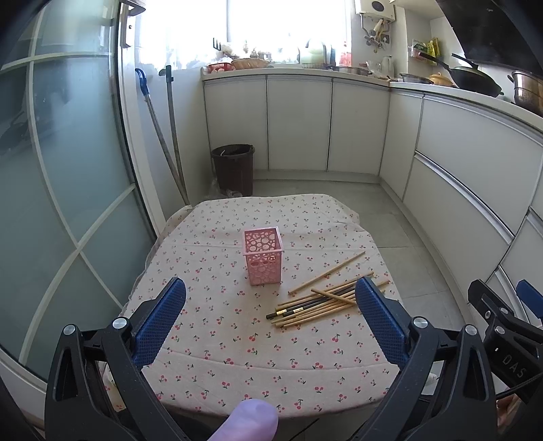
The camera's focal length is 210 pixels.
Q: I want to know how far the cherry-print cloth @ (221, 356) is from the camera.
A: 0.305 meters
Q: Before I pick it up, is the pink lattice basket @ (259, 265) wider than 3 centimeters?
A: Yes
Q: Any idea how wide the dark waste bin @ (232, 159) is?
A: 0.218 meters
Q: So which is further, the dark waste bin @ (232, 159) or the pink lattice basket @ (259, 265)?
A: The dark waste bin
